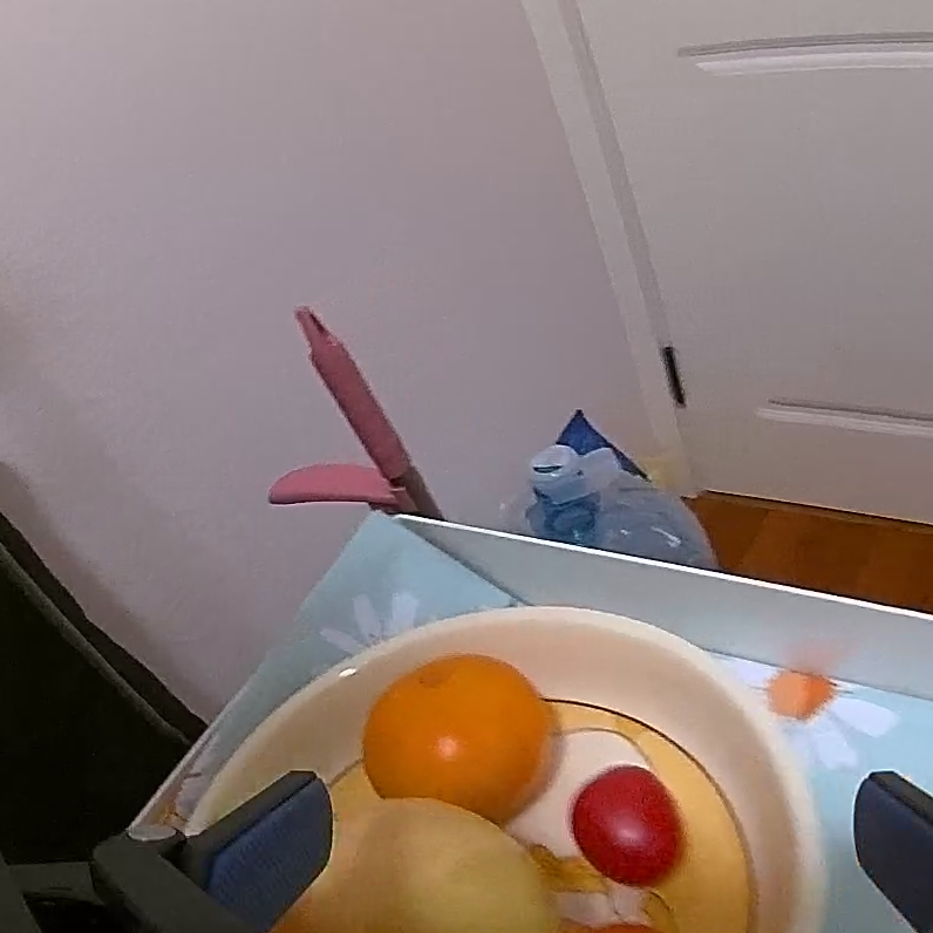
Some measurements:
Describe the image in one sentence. A gripper is positioned over a cream bowl of fruit sitting on a light blue floral surface, with a pale wall and a door behind it.
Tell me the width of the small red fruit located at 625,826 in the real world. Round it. 3 cm
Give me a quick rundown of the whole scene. A cream bowl with a yellow patterned bottom holds several fruits, including a round orange one, a small shiny red one and a larger pale yellow one, with dark gripper fingers on either side. The bowl sits on a light blue floral surface with a raised edge. Behind it are a pink handle-like object against a pale wall, a clear bluish plastic item, a white door and a bit of wood floor.
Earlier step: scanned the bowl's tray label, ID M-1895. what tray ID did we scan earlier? The tray ID scanned earlier was M-1895.
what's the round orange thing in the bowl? An orange, or similar citrus fruit.
